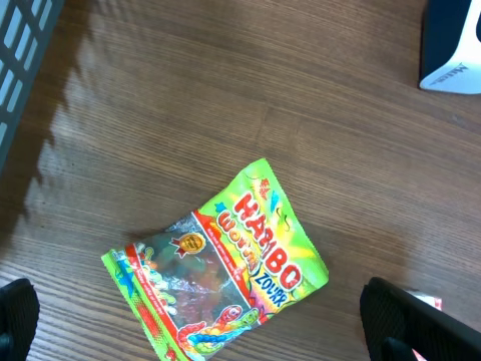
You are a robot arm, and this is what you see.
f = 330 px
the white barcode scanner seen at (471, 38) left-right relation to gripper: right
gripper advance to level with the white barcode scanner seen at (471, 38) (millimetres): 256
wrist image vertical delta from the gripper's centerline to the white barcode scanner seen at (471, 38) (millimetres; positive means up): 60
